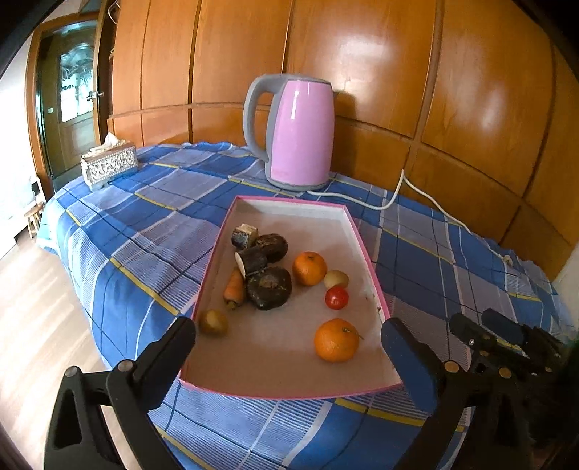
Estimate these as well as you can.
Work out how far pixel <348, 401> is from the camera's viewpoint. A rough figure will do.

about 15 centimetres

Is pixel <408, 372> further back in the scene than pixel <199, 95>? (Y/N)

N

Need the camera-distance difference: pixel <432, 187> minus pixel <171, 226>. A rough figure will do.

about 17 centimetres

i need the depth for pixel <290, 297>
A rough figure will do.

about 24 centimetres

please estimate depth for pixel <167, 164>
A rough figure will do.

about 57 centimetres

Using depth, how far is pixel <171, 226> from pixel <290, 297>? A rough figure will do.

about 23 centimetres

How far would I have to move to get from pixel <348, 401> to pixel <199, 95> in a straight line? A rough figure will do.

about 90 centimetres

